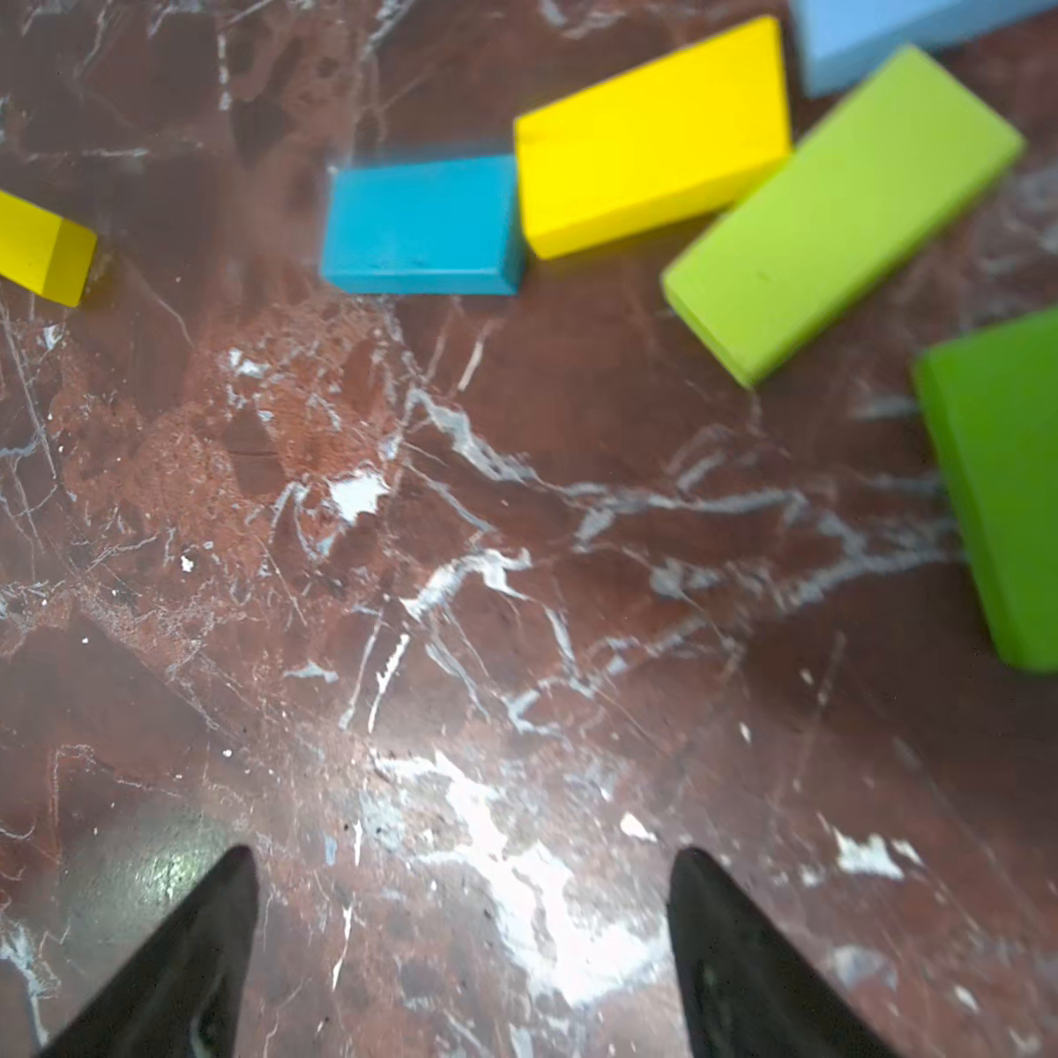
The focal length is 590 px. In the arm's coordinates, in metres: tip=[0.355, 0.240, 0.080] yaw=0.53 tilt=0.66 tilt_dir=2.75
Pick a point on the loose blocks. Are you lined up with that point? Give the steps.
Loose blocks: pixel (649, 138)
Where the gripper would land if lowered vertically: (577, 747)
Gap right in the picture ~ 0.022 m
Gap up in the picture ~ 0.141 m
Picture right, in the arm's axes = (cos(yaw), sin(yaw)) = (cos(0.53), sin(0.53)) = (0.863, 0.506)
Picture up, in the arm's axes = (-sin(yaw), cos(yaw)) = (-0.506, 0.863)
Move = gap right * picture right + gap up * picture up = 0.022 * (0.863, 0.506) + 0.141 * (-0.506, 0.863) = (-0.052, 0.133) m
New position = tip + move = (0.355, 0.240) + (-0.052, 0.133) = (0.303, 0.373) m
Distance to move = sqrt((-0.052)**2 + 0.133**2) = 0.143 m
Lined up (within 0.02 m)? 0.143 >= 0.02, so no
